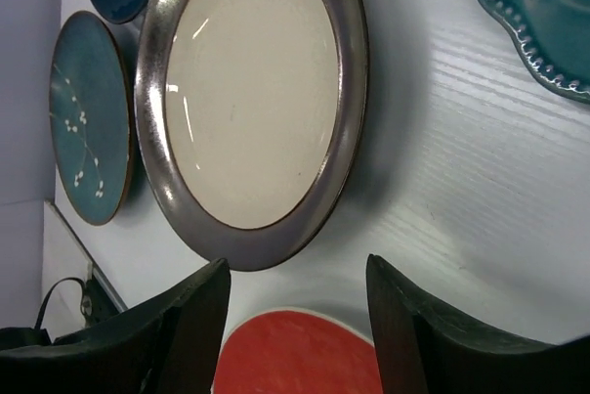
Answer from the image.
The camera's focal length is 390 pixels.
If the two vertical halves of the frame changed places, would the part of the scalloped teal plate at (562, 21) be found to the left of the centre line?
Yes
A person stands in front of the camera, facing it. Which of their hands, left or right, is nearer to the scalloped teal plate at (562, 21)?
Left
